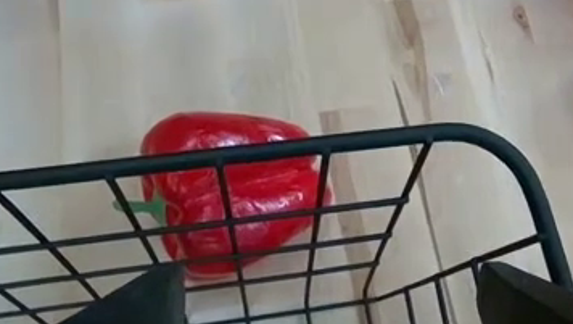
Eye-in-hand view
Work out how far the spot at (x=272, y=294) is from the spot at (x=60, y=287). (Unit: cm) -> 9.9 centimeters
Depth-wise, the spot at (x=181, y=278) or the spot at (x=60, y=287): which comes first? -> the spot at (x=181, y=278)
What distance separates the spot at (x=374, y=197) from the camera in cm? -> 26.1 centimeters
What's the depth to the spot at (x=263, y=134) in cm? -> 21.3 centimeters
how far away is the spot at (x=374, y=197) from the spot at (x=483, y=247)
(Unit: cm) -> 5.9 centimeters
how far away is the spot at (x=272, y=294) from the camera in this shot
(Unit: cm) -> 24.1 centimeters
